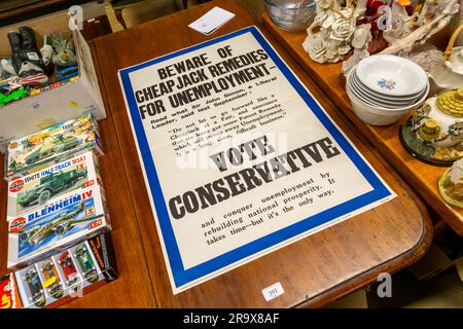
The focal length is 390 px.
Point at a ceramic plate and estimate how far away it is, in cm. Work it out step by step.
Position in the image: (392, 75)
Edge pixels: (357, 68), (427, 82)
Size in the image = √((427 - 357)² + (82 - 68)²) = 71 px
Real size ≈ 17.6 cm
Distance = focal length · real size / size in the image = 390 · 17.6 / 71 = 96.7 cm
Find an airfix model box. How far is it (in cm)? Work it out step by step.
Position in the image: (56, 226)
Edge pixels: (8, 251), (105, 202)
Size in the image = √((105 - 8)² + (251 - 202)²) = 109 px
Real size ≈ 26.5 cm
Distance = focal length · real size / size in the image = 390 · 26.5 / 109 = 94.8 cm
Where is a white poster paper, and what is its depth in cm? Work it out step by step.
Position in the image: (239, 156)
Edge pixels: (146, 62), (313, 232)
Size in the image = √((313 - 146)² + (232 - 62)²) = 238 px
Real size ≈ 64.0 cm
Distance = focal length · real size / size in the image = 390 · 64.0 / 238 = 104.9 cm
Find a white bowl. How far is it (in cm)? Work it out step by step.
Position in the image: (380, 111)
Edge pixels: (352, 106), (419, 106)
Size in the image = 419 - 352 = 67 px
Real size ≈ 16.4 cm
Distance = focal length · real size / size in the image = 390 · 16.4 / 67 = 95.5 cm
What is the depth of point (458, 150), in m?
0.906
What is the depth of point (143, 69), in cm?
132.3
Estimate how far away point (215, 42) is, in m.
1.368
